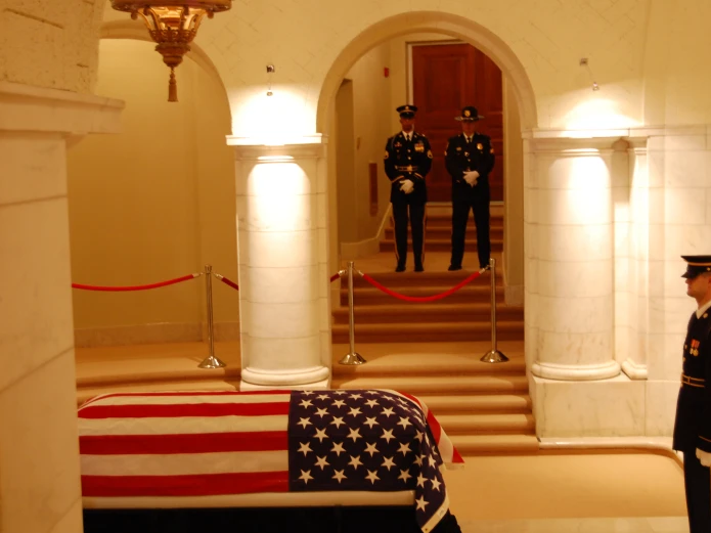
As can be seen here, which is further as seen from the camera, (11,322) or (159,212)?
(159,212)

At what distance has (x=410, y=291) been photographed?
40.5 feet

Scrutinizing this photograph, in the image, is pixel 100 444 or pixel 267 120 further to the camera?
pixel 267 120

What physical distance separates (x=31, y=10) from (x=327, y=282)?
282 inches

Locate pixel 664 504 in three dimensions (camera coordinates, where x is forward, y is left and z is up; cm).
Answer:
(802, -238, -184)

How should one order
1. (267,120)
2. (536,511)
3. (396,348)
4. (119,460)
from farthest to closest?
(396,348), (267,120), (536,511), (119,460)

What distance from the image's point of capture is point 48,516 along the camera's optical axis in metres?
3.13

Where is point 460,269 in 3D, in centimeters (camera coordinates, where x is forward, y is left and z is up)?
(1269, -128, -4)

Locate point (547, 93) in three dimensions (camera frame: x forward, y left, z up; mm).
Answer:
(9305, -1717, 1544)

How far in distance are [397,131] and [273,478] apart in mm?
10572

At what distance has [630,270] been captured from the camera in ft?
31.6

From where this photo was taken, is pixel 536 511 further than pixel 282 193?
No

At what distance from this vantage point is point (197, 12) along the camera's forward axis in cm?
601

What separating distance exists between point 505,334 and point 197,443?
5.84 meters

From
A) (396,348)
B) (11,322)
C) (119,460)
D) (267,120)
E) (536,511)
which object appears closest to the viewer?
(11,322)

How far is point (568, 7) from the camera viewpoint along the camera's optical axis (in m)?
9.27

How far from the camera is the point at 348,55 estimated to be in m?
9.79

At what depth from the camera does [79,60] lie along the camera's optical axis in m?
3.32

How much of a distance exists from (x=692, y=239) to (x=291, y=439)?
4.65m

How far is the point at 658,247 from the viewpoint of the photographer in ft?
30.5

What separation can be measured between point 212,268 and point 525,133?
397 cm

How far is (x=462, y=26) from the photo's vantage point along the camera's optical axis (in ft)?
31.7

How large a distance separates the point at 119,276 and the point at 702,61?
6.79m
